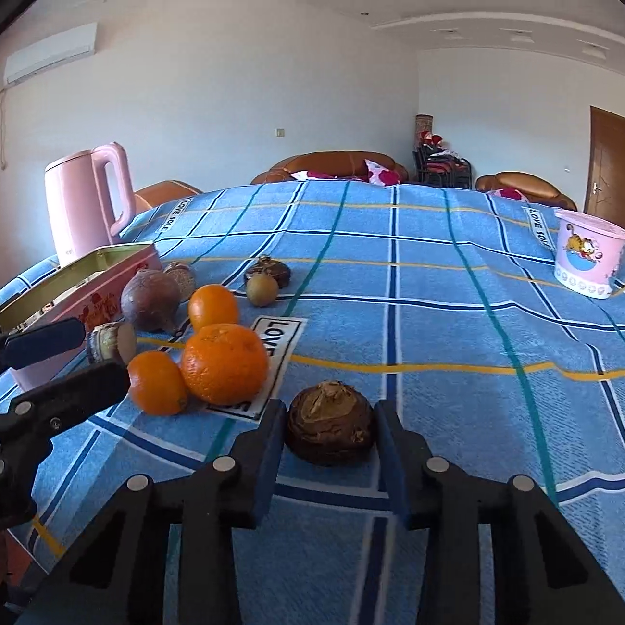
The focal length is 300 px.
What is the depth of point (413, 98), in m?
3.232
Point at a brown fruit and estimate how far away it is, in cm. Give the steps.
Pixel: (331, 423)
Edge pixels: (287, 423), (373, 423)
Span in the image = 373 − 287 = 86 px
Actual span ≈ 3.2 cm
Depth = focal length × actual span / span in the image = 300 × 3.2 / 86 = 11.2 cm
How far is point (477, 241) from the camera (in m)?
0.336
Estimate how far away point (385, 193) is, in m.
0.405
